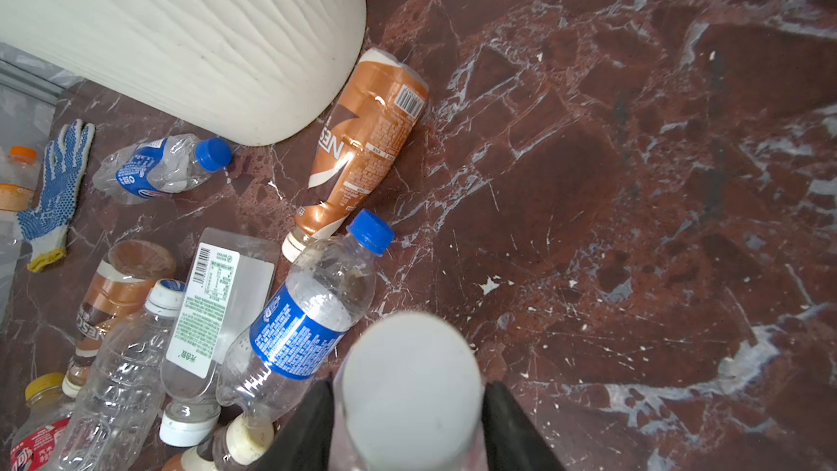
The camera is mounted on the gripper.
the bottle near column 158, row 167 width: 6 cm
